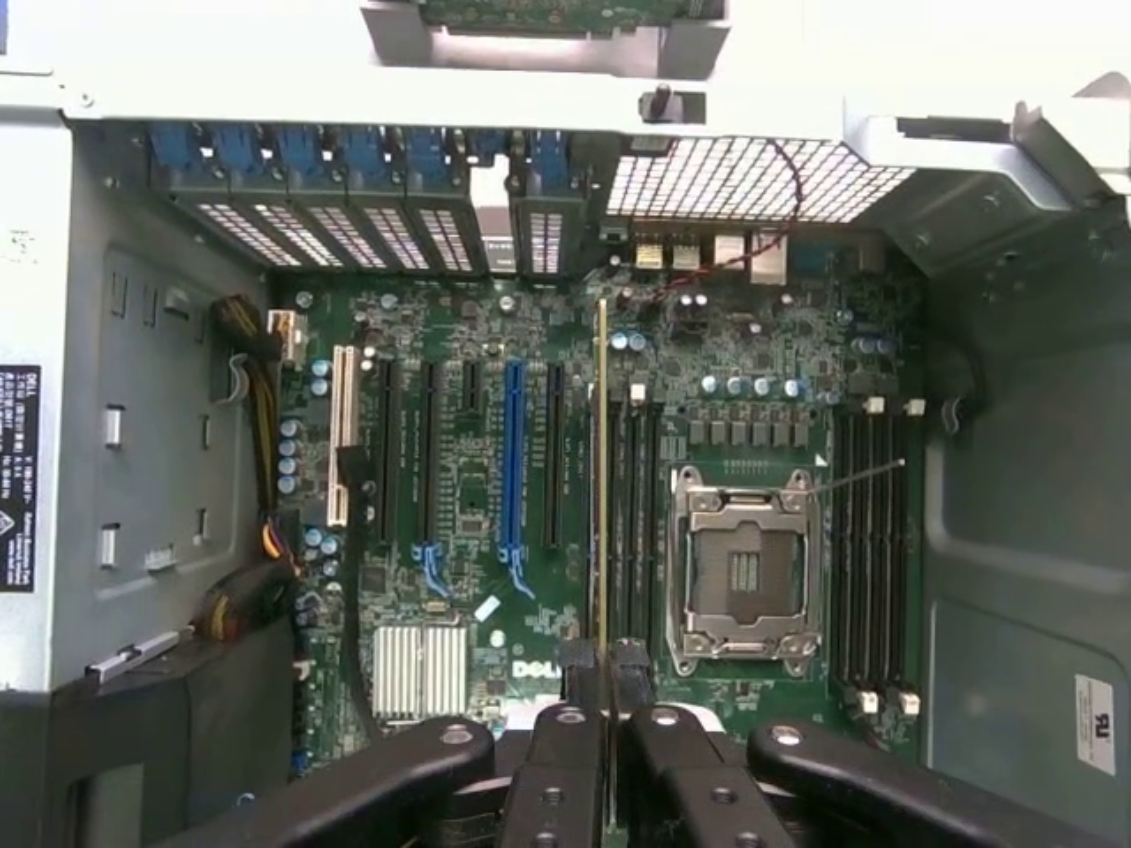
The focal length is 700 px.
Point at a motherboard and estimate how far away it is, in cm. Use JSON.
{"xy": [642, 451], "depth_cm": 34.4}
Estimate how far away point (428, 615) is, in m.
0.341
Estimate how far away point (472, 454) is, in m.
0.344
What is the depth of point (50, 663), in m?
0.195
